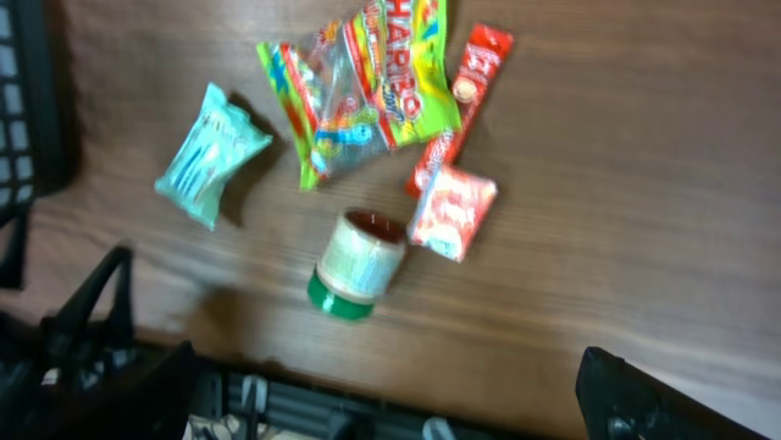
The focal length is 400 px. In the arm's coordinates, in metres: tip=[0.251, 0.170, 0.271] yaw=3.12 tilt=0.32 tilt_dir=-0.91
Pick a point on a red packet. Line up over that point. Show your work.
Red packet: at (459, 194)
Where the gripper would land: (448, 206)
Offset right in the picture ≈ 0.009 m
Offset up in the picture ≈ 0.010 m
Picture right, in the arm's axes = (cos(yaw), sin(yaw)) = (cos(3.12), sin(3.12)) = (-1.000, 0.022)
Picture up, in the arm's axes = (-sin(yaw), cos(yaw)) = (-0.022, -1.000)
Move = offset right × picture right + offset up × picture up = 0.009 × (-1.000, 0.022) + 0.010 × (-0.022, -1.000) = (-0.009, -0.010) m
New position = tip + move = (0.251, 0.170) + (-0.009, -0.010) = (0.242, 0.160) m
Distance to move = √((-0.009)² + (-0.010)²) = 0.013 m
Already lined up (within 0.02 m)? 0.013 < 0.02, so yes
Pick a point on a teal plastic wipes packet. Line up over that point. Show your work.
Teal plastic wipes packet: at (223, 142)
Where the gripper would land: (448, 206)
Offset right in the picture ≈ -0.210 m
Offset up in the picture ≈ 0.053 m
Picture right, in the arm's axes = (cos(yaw), sin(yaw)) = (cos(3.12), sin(3.12)) = (-1.000, 0.022)
Picture up, in the arm's axes = (-sin(yaw), cos(yaw)) = (-0.022, -1.000)
Move = offset right × picture right + offset up × picture up = -0.210 × (-1.000, 0.022) + 0.053 × (-0.022, -1.000) = (0.209, -0.058) m
New position = tip + move = (0.251, 0.170) + (0.209, -0.058) = (0.460, 0.112) m
Distance to move = √(0.209² + (-0.058)²) = 0.217 m
Already lined up (within 0.02 m)? 0.217 ≥ 0.02, so no
